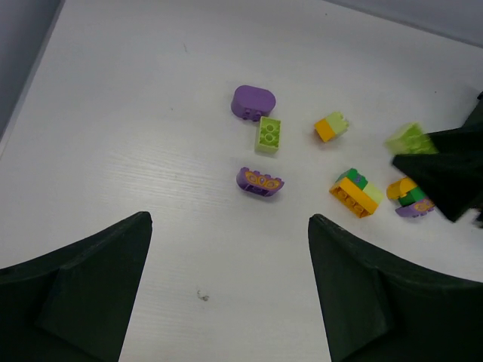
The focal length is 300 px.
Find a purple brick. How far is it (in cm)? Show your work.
Position in the image: (259, 184)
Endpoints: (237, 176), (278, 189)
Size in pixels = sqrt((278 - 237)**2 + (189 - 176)**2) = 43 px
True size ~ 5.9 cm
Depth = focal length * true size / size in pixels = 300 * 5.9 / 43 = 41.2 cm
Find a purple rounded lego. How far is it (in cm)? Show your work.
Position in the image: (252, 102)
Endpoints: (233, 99), (272, 108)
Size in pixels = sqrt((272 - 233)**2 + (108 - 99)**2) = 40 px
True size ~ 5.9 cm
Depth = focal length * true size / size in pixels = 300 * 5.9 / 40 = 44.2 cm
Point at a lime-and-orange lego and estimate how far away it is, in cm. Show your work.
Position in the image: (344, 190)
Endpoints: (336, 183), (371, 213)
Size in pixels = sqrt((371 - 336)**2 + (213 - 183)**2) = 46 px
True size ~ 6.5 cm
Depth = focal length * true size / size in pixels = 300 * 6.5 / 46 = 42.4 cm
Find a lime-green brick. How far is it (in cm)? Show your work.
Position in the image: (267, 142)
Endpoints: (257, 133), (279, 137)
Size in pixels = sqrt((279 - 257)**2 + (137 - 133)**2) = 22 px
True size ~ 3.3 cm
Depth = focal length * true size / size in pixels = 300 * 3.3 / 22 = 45.0 cm
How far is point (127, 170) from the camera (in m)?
0.40
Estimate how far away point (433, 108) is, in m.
0.53
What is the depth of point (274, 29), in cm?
51.1
